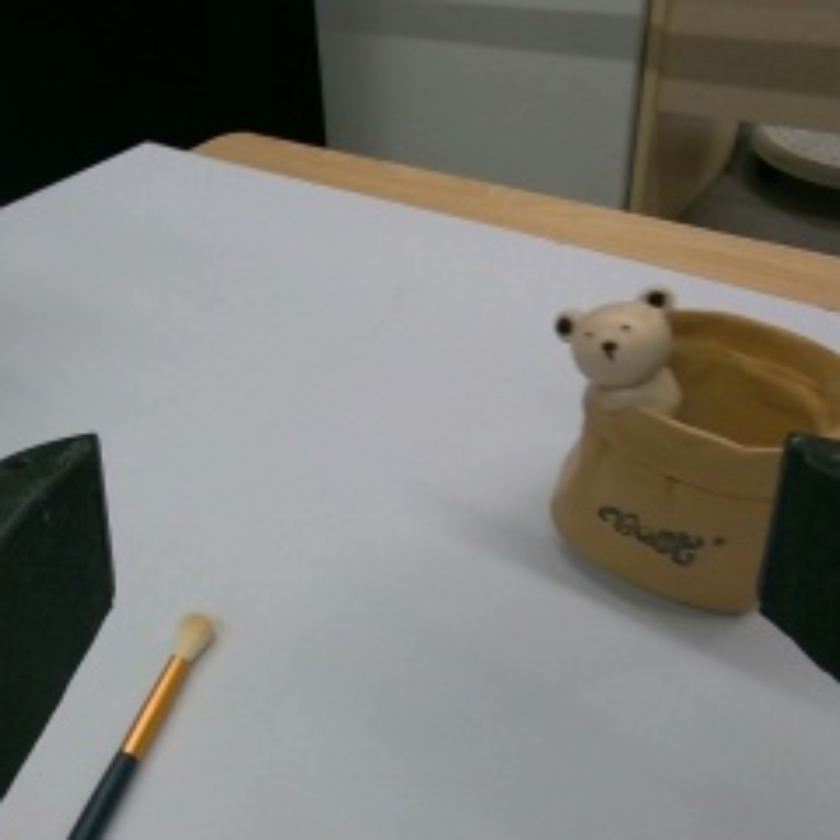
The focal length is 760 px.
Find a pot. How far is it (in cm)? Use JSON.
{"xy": [691, 467], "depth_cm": 21.9}
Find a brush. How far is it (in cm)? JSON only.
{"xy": [138, 726], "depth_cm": 23.6}
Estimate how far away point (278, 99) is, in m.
1.612
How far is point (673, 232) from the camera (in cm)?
49.0
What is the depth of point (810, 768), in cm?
21.0
